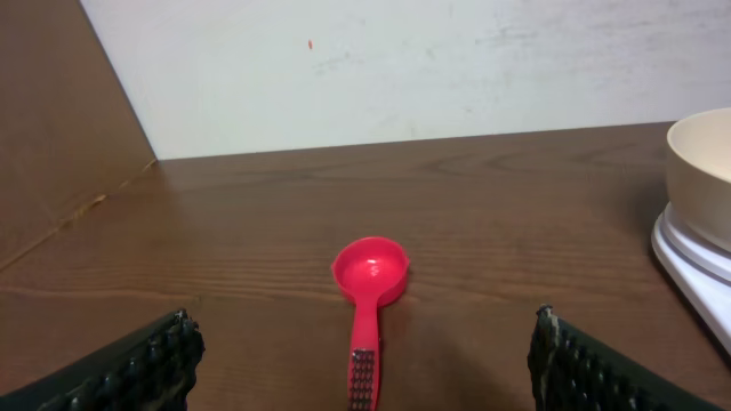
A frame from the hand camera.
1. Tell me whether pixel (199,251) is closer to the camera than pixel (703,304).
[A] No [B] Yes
A
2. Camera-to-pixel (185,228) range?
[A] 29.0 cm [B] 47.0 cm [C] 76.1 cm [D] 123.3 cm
B
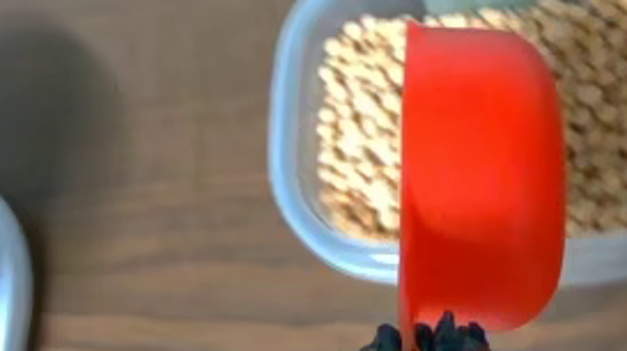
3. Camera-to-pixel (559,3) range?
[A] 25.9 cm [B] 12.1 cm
A
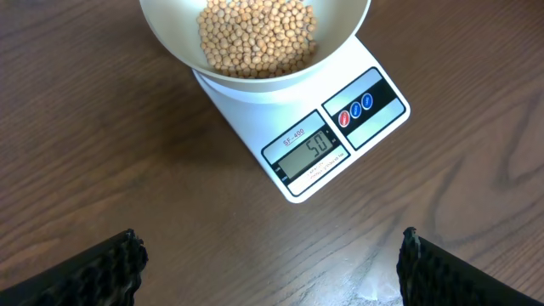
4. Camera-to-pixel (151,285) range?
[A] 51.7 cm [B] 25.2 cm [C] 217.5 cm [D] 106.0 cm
B
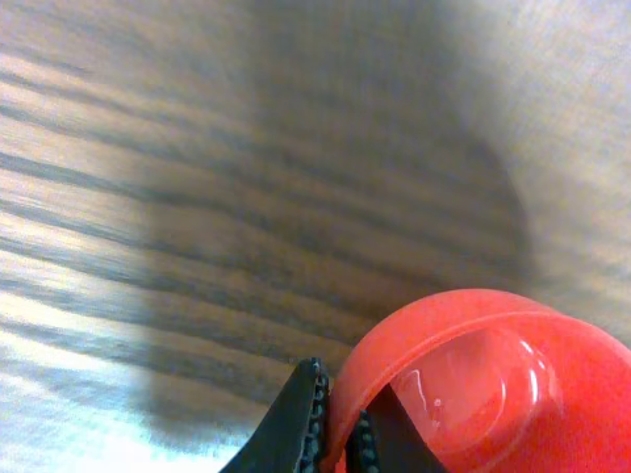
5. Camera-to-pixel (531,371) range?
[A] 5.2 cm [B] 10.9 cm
B
